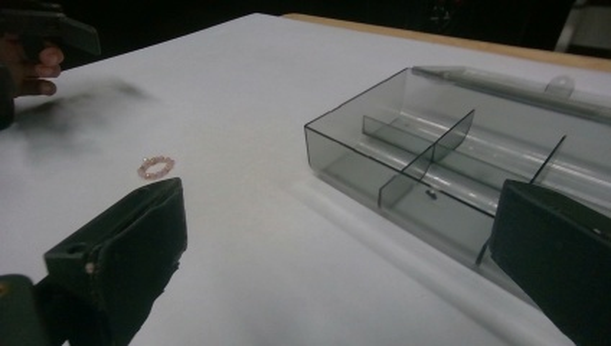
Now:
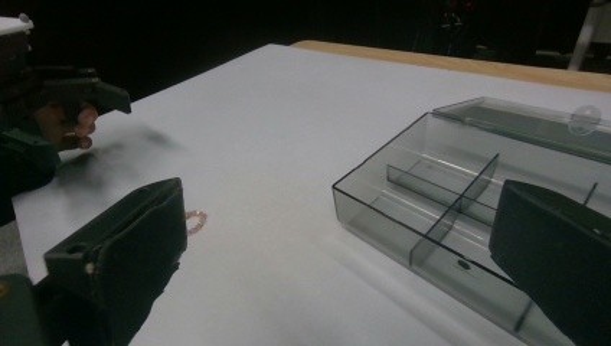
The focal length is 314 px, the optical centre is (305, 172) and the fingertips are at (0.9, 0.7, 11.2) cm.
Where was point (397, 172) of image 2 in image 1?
[374, 124]
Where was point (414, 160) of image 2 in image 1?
[392, 118]
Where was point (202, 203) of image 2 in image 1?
[170, 150]
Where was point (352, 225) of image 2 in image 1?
[324, 172]
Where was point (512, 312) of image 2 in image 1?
[473, 249]
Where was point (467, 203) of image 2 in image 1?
[441, 153]
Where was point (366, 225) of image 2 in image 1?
[338, 173]
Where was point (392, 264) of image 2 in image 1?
[361, 208]
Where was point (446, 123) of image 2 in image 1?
[425, 79]
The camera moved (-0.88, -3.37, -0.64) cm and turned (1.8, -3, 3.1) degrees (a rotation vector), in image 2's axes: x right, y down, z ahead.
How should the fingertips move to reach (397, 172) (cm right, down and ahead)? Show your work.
Match in image 1: (374, 124)
Lens distortion: small
Without the rotation = (374, 124) rotated by (-1.8, 3, -3.1) degrees = (389, 129)
Shift in y = 129 - 172 = -43 px
Pixels from centre = 129 - 172 = -43 px
Depth = (focal length × move down - pixels from centre × move ahead) / shift = (314 × (-3.37) - (-43) × (-0.64)) / (-43) = (-1058.18 - 27.52) / (-43) = -1085.7 / (-43) = 25.2 cm
Right of the camera = (x - centre x) × depth / focal length = (397 - 305) × 25.2 / 314 = 7.4 cm
Down from the camera = (y - centre y) × depth / focal length = (172 - 172) × 25.2 / 314 = 0.0 cm
From the fingertips = (right, down, depth) - fingertips = (7.4, 0.0, 25.2) - (0.9, 0.7, 11.2) = (6.5, -0.7, 14.0) cm
Between the fingers? no
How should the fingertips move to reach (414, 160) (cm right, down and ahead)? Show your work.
Match in image 1: (392, 118)
Lens distortion: small
Without the rotation = (392, 118) rotated by (-1.8, 3, -3.1) degrees = (407, 122)
Shift in y = 122 - 160 = -38 px
Pixels from centre = 122 - 172 = -50 px
Depth = (focal length × move down - pixels from centre × move ahead) / shift = (314 × (-3.37) - (-50) × (-0.64)) / (-38) = (-1058.18 - 32) / (-38) = -1090.18 / (-38) = 28.7 cm
Right of the camera = (x - centre x) × depth / focal length = (414 - 305) × 28.7 / 314 = 10.0 cm
Down from the camera = (y - centre y) × depth / focal length = (160 - 172) × 28.7 / 314 = -1.1 cm
From the fingertips = (right, down, depth) - fingertips = (10.0, -1.1, 28.7) - (0.9, 0.7, 11.2) = (9.1, -1.8, 17.5) cm
Between the fingers? no
